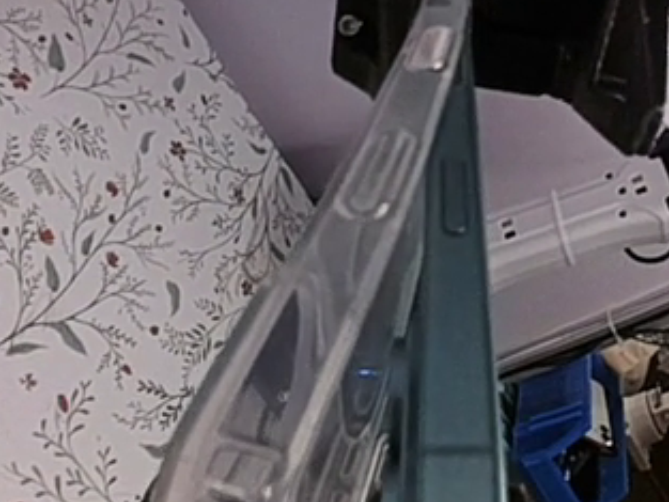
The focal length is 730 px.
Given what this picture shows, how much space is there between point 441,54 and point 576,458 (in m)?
0.89

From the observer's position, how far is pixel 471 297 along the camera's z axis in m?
0.08

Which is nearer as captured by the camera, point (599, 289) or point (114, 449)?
point (114, 449)

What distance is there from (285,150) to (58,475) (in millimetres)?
476

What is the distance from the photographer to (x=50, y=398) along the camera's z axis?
0.41m

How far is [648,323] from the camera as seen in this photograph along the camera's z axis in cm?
77.8

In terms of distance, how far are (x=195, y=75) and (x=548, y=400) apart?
0.61 m

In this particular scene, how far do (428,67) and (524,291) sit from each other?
72.8 cm

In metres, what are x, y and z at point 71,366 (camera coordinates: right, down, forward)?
(-0.163, 0.074, 0.431)

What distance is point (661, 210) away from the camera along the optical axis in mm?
492

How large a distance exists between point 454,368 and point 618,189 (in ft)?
1.62

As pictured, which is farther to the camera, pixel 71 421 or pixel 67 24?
pixel 67 24

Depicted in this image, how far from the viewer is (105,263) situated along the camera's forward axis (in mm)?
490

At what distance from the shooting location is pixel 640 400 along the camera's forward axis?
134.6cm

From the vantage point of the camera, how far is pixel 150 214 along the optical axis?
1.794ft

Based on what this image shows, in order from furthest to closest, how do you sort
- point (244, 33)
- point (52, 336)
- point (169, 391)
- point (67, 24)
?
point (244, 33) → point (67, 24) → point (169, 391) → point (52, 336)

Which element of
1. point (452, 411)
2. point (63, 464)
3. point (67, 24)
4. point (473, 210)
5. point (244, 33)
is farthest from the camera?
point (244, 33)

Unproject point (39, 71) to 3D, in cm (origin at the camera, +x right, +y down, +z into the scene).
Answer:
(-21.8, -12.3, 49.3)

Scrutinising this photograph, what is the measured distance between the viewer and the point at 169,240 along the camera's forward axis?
554mm

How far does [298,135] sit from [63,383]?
0.43 m

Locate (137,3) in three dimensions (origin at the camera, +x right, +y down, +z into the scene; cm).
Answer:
(-18.5, -22.0, 62.7)

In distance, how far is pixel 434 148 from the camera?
100 mm

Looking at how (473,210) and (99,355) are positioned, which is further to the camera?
(99,355)
